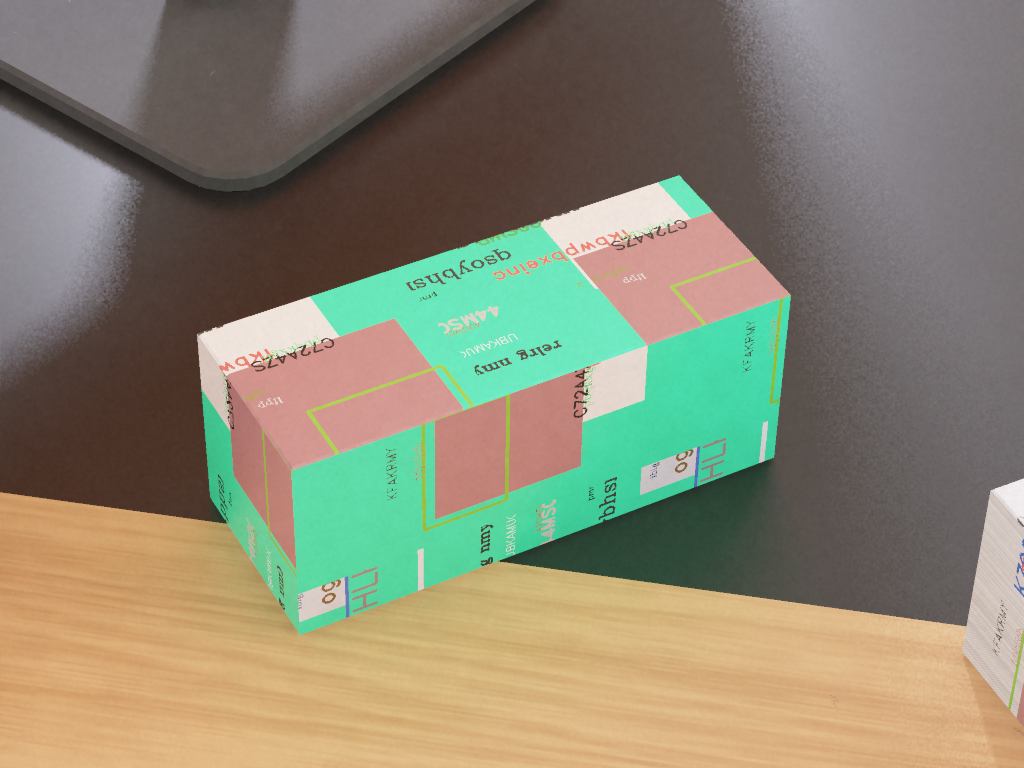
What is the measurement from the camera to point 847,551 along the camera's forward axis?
37.95 inches

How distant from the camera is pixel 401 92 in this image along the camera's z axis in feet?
3.772

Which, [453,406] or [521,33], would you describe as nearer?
[453,406]

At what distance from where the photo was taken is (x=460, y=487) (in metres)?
0.924

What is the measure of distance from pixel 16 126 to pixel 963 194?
375 mm

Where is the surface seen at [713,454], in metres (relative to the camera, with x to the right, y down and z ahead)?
(0.069, 0.024, 0.978)

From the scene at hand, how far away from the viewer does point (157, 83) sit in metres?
1.140

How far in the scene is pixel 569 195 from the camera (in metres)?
1.106

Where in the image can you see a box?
(490, 399)

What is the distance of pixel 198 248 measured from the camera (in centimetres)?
107.9

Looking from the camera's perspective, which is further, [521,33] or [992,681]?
[521,33]

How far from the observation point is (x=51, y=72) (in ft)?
3.754

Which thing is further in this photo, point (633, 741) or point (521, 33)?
point (521, 33)

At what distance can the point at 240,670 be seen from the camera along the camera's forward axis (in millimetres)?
920

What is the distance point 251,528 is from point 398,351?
0.079 metres

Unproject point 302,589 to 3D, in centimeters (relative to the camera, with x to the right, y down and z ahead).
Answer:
(-6.8, 6.6, 91.7)

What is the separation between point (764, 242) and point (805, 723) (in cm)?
24.2

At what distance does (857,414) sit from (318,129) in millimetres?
250
